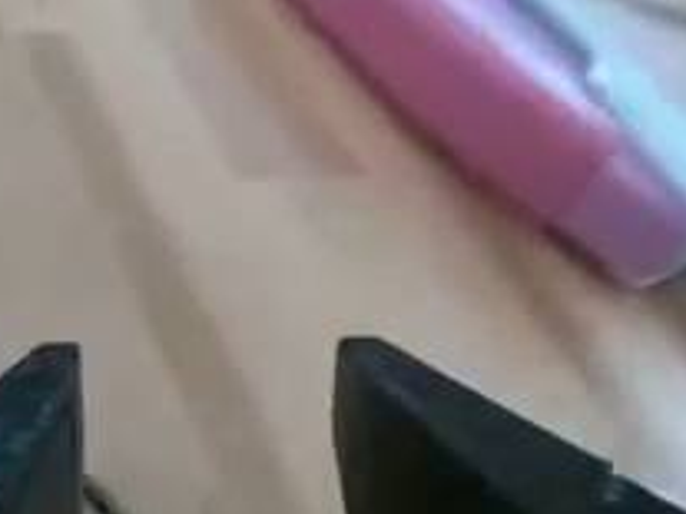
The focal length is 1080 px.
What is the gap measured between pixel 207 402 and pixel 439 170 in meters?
0.124

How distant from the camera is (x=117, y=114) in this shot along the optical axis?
0.270m

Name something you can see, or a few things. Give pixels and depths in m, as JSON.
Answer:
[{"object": "pink cylinder", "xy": [458, 74], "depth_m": 0.317}]

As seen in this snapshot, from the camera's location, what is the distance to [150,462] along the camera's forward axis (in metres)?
0.206

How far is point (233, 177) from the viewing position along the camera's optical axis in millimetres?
275

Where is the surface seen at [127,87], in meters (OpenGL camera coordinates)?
(-0.057, 0.045, -0.280)

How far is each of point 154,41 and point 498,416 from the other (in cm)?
23.1

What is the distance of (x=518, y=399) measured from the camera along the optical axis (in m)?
0.272

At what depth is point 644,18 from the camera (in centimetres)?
42.9

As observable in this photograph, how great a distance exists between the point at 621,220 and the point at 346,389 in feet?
0.721

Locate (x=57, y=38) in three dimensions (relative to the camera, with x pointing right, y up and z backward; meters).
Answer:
(-0.076, 0.059, -0.280)

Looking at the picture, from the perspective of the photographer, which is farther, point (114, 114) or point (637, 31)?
point (637, 31)

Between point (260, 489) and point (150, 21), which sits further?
point (150, 21)

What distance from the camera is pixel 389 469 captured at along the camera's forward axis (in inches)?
3.67

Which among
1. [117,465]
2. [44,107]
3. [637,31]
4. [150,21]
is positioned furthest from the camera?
[637,31]

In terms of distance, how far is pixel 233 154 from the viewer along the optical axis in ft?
0.923

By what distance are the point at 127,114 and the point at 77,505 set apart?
190mm

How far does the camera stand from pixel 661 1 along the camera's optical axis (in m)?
0.448
